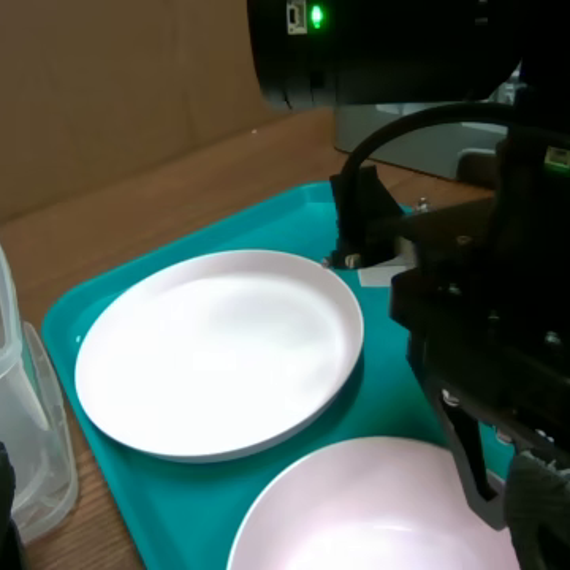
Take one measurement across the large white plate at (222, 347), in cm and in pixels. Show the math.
True span ≈ 18.2 cm
Opposite edges: (78, 392), (361, 321)
Apparent span = √((361 - 78)² + (392 - 321)²) = 292 px
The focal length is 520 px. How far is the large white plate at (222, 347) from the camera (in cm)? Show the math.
Distance from the camera = focal length × true span / apparent span = 520 × 18.2 / 292 = 32.4 cm
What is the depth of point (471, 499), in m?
0.190
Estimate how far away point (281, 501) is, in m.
0.211
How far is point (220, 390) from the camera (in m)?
0.317
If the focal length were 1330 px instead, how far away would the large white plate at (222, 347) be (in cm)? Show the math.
Distance from the camera = focal length × true span / apparent span = 1330 × 18.2 / 292 = 82.9 cm
